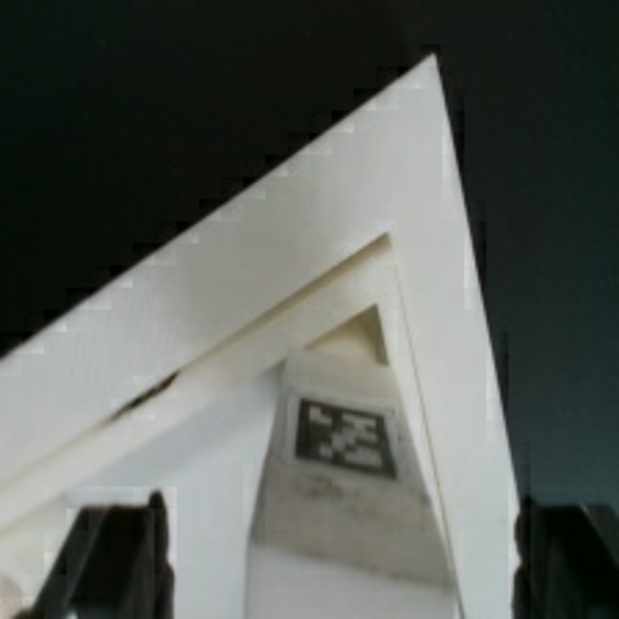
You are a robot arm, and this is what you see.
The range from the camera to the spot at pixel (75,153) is 147 mm.
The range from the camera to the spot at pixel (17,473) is 133 mm.
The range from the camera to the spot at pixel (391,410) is 104 mm.
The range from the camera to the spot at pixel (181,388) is 126 mm.
